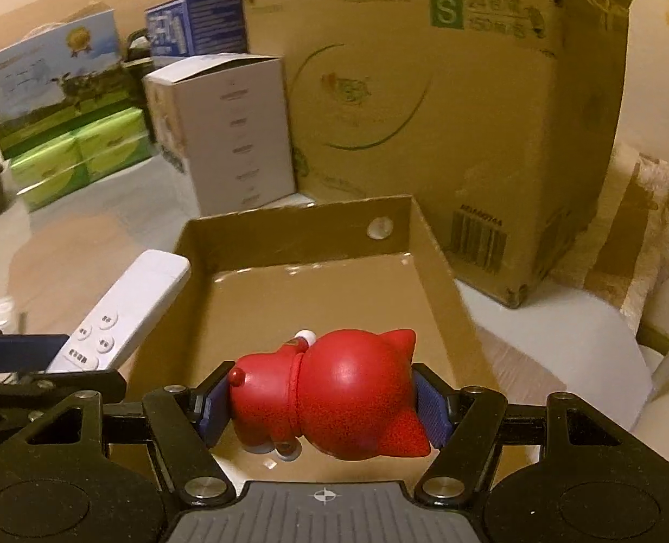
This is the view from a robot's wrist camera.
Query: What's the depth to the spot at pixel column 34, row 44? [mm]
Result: 469 mm.
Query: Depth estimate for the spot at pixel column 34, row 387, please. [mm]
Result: 105 mm.
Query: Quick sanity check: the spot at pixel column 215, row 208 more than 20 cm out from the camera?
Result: Yep.
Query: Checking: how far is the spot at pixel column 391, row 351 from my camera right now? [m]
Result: 0.115 m.
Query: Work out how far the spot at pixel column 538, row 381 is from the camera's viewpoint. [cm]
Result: 27.5 cm.
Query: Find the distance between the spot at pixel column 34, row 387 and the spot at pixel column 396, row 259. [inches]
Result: 13.2 in.
